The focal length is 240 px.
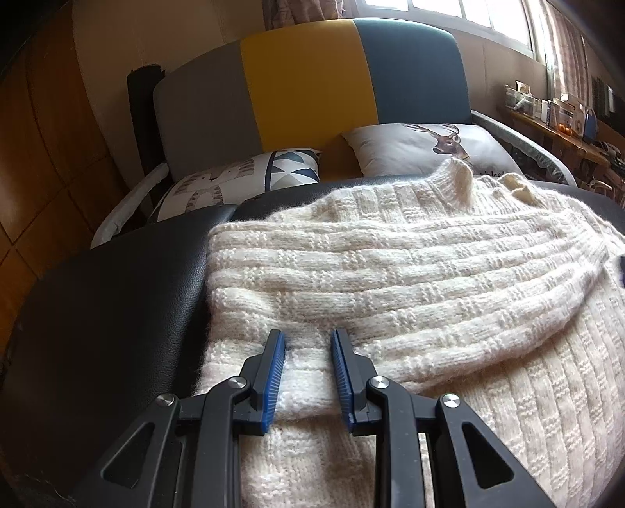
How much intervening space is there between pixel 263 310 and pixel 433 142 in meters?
0.629

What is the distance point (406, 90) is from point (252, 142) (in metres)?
0.535

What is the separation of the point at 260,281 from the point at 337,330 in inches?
2.11

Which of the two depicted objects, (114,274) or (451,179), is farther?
(114,274)

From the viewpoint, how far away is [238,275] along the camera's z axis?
0.143m

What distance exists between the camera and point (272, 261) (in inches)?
5.92

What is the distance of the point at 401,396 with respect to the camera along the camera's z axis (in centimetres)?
7.1

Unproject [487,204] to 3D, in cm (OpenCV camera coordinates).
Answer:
(17.1, -6.8, 18.2)

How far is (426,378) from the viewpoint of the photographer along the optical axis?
98mm

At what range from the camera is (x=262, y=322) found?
127 mm

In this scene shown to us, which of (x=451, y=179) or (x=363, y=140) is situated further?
(x=363, y=140)

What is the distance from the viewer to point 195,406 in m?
0.070

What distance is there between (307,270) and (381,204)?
9.7 cm

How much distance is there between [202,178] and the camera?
2.028 feet

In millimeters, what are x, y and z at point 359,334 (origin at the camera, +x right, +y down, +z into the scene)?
(26, 30, 120)

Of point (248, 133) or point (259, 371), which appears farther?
point (248, 133)

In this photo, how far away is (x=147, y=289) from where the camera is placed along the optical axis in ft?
0.721
